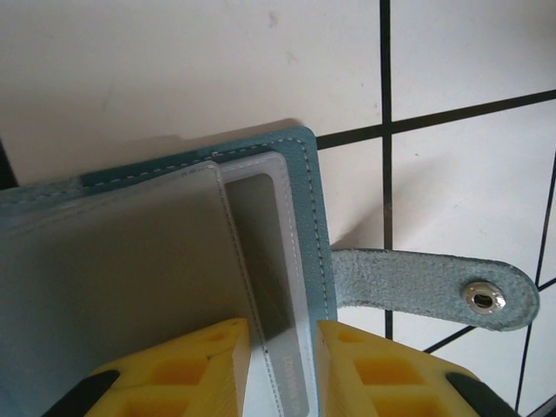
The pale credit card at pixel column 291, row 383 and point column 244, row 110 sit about eight centimetres from each other.
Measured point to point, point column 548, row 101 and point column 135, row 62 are sixteen centimetres apart.
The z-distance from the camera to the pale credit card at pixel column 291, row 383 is eleven centimetres.
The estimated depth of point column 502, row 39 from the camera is twelve centimetres.
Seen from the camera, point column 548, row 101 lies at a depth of fourteen centimetres.
